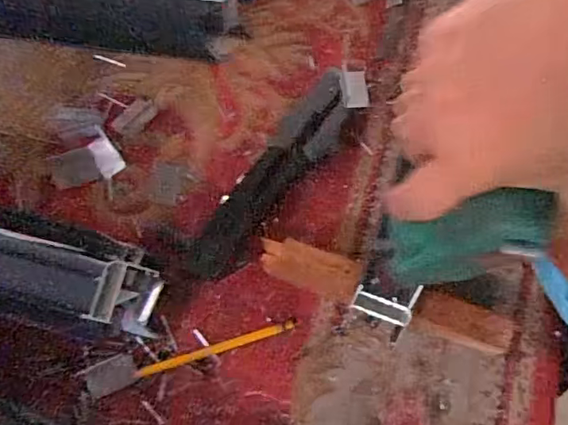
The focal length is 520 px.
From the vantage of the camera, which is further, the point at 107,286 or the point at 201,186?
the point at 201,186

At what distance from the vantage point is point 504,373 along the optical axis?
46.9 cm

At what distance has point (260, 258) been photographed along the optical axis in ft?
1.60

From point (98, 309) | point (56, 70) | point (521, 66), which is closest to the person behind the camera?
point (521, 66)

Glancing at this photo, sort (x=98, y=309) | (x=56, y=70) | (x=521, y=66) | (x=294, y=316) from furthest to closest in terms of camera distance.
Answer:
(x=56, y=70)
(x=294, y=316)
(x=98, y=309)
(x=521, y=66)

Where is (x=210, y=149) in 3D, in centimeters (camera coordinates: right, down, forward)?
(-7.5, -6.4, 53.3)

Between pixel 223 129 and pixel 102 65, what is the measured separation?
5.90 inches

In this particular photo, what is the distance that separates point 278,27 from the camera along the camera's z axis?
0.58 metres

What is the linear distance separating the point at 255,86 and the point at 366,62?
123 millimetres

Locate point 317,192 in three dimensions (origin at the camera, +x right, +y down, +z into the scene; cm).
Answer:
(3.3, -2.0, 51.3)

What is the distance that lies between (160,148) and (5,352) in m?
0.23

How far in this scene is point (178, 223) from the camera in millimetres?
506

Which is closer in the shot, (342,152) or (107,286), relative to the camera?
(107,286)

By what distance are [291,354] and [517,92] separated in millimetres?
329

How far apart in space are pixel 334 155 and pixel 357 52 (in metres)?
0.13

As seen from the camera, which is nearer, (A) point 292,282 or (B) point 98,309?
(B) point 98,309

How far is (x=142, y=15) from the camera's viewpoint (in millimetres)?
547

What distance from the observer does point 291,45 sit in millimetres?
570

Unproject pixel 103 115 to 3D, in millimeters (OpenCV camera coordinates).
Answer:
(-186, -100, 538)

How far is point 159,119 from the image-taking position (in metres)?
0.54

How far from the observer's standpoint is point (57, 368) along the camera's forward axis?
44.5cm

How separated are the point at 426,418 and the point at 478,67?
1.126ft

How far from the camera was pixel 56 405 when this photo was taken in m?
0.44
